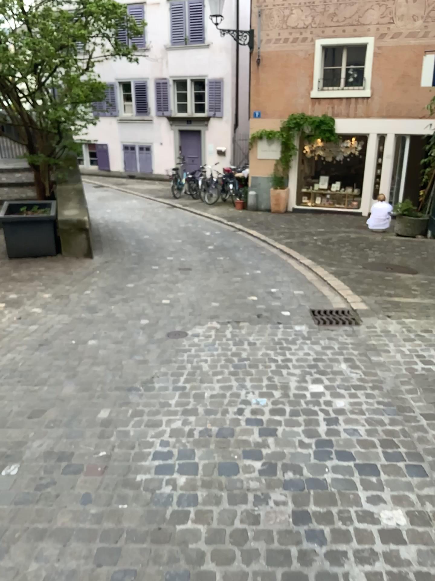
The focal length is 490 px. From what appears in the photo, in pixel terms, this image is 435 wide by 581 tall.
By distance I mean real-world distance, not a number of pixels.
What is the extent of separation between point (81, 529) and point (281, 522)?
803mm

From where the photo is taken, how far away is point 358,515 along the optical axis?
6.54 feet

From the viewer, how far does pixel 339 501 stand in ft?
6.79

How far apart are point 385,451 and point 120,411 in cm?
146

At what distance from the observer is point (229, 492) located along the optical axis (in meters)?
2.14

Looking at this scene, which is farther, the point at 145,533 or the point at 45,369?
the point at 45,369

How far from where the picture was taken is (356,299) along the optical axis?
486cm

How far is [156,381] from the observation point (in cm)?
319

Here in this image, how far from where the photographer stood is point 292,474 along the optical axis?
2.25 metres

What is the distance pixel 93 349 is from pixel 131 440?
4.34 ft

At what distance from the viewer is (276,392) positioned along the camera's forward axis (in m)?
3.01

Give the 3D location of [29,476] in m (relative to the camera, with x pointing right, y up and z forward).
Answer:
(-0.87, -0.90, 2.27)

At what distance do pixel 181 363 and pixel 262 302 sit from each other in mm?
1663

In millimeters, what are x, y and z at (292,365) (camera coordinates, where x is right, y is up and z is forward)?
(529, -567, 3398)

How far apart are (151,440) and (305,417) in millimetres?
860

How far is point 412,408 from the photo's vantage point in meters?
2.80

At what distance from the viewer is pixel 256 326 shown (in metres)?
4.18

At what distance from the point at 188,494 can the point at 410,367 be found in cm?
190

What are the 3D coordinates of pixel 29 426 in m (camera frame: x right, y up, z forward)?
(-1.03, -0.79, 2.68)
